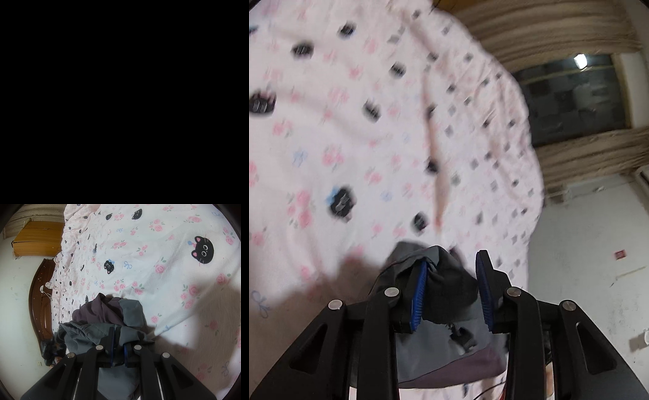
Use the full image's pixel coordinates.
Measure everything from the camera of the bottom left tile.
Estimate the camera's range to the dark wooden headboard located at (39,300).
roughly 1.10 m
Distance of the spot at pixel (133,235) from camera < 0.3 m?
yes
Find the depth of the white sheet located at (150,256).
roughly 0.11 m
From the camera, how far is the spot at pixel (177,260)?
roughly 0.08 m
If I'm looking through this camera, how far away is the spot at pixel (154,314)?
roughly 0.11 m
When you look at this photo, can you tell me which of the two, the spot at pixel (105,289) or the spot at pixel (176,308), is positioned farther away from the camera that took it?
the spot at pixel (105,289)
